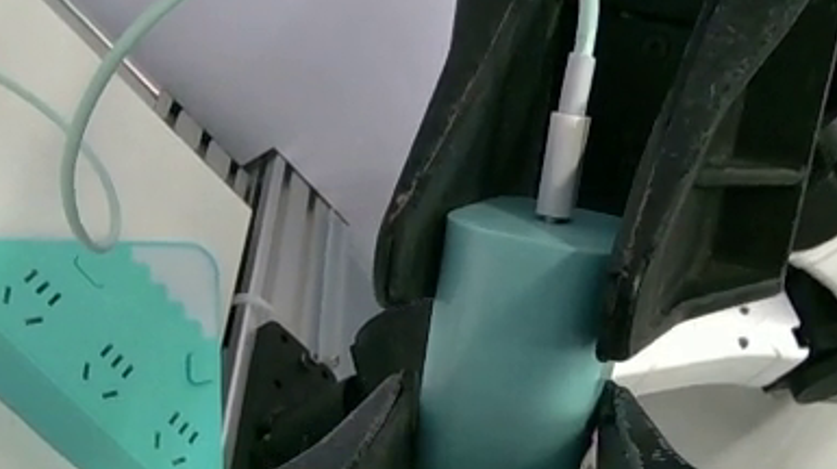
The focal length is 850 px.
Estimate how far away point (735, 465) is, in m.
1.177
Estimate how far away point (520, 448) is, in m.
0.124
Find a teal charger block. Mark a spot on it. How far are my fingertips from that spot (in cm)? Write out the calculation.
Where the fingertips would meet: at (512, 399), depth ~ 14.9 cm
Teal charger block: at (514, 370), depth ~ 12.1 cm
Ahead = object depth - fingertip depth = 12.1 - 14.9 = -2.8 cm
Right of the fingertips ~ 0.1 cm
Down from the fingertips ~ -0.8 cm
Distance = sqrt(ahead**2 + right**2 + down**2) = sqrt((-2.8)**2 + 0.1**2 + (-0.8)**2) = 2.9 cm
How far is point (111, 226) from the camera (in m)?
0.442
